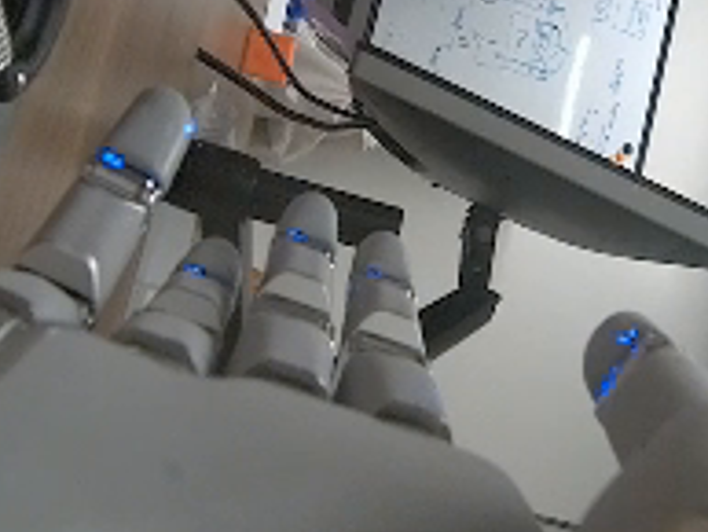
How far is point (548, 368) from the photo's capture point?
2.234 m

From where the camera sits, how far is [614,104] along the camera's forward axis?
2.024 meters

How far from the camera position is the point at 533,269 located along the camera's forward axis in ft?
7.273

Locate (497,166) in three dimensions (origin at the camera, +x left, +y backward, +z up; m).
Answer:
(-0.115, -0.626, 0.073)

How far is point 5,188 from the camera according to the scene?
0.931 ft

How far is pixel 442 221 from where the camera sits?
215.0 cm

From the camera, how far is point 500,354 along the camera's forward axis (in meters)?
2.225

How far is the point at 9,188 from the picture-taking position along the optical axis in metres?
0.287

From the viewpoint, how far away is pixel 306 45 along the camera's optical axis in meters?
1.429

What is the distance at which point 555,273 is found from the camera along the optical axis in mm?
2220
